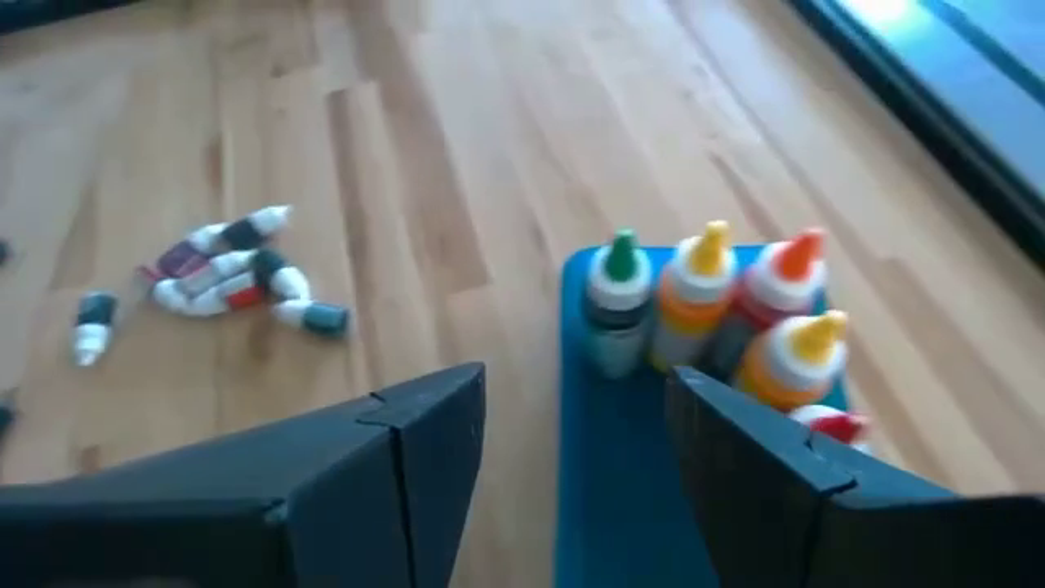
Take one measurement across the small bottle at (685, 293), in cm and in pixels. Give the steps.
Physical size ≈ 3.2 cm
Endpoints: (660, 286), (727, 305)
Size in the image = √((727 − 660)² + (305 − 286)²) = 70 px
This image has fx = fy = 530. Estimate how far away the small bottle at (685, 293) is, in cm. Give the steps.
Distance = focal length × physical size / size in the image = 530 × 3.2 / 70 = 24.2 cm
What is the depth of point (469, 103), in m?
0.438
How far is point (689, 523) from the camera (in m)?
0.274
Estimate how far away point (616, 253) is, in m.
0.225
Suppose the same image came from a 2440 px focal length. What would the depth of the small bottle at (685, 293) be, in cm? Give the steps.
Distance = focal length × physical size / size in the image = 2440 × 3.2 / 70 = 111.5 cm
